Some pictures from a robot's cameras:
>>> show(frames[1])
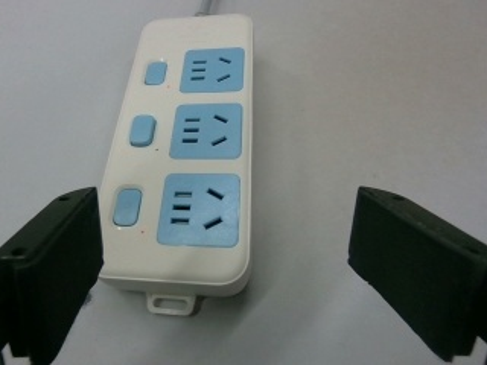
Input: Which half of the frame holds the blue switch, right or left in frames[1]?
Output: Left.
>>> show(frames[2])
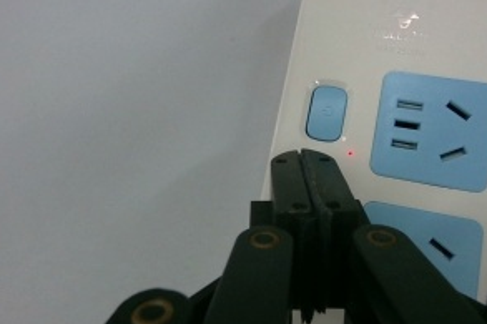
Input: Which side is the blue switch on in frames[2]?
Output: Right.
